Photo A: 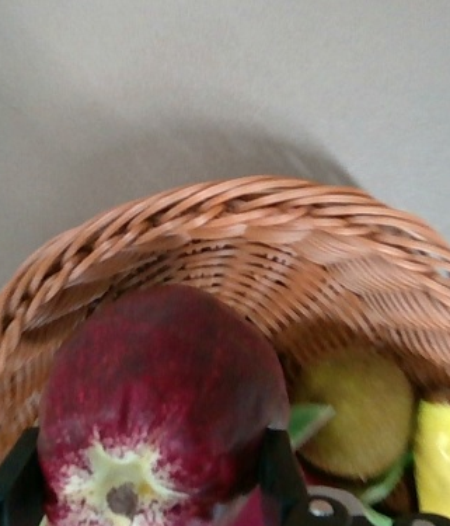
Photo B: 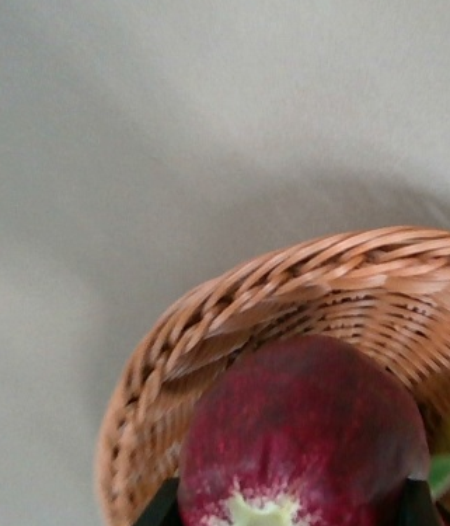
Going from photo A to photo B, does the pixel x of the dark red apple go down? No
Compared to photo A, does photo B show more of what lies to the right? No
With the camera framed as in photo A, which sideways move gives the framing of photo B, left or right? Left
